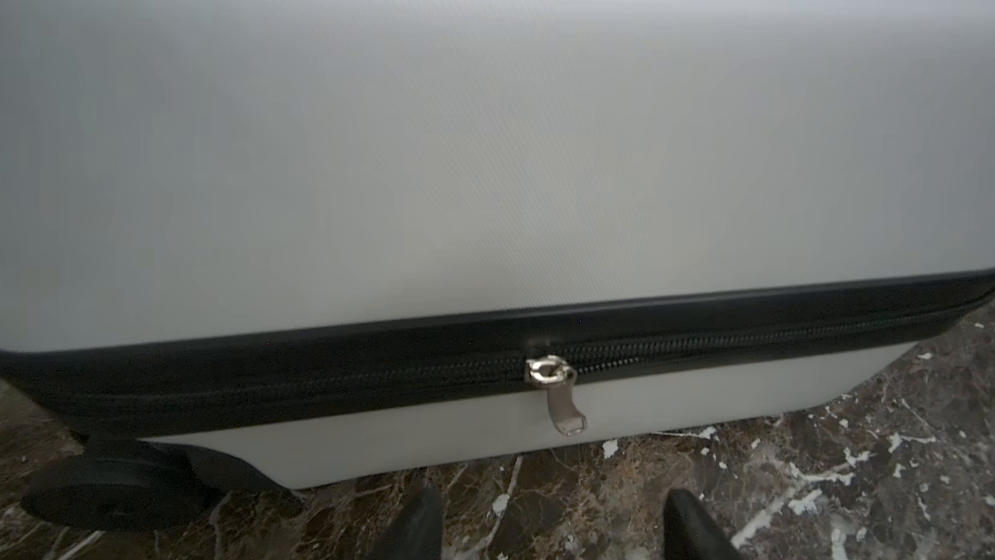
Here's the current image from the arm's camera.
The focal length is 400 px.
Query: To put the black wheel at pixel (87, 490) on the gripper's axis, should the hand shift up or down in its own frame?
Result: It's down in the gripper's frame.
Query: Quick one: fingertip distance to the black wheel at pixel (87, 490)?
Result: My estimate: 19.7cm.
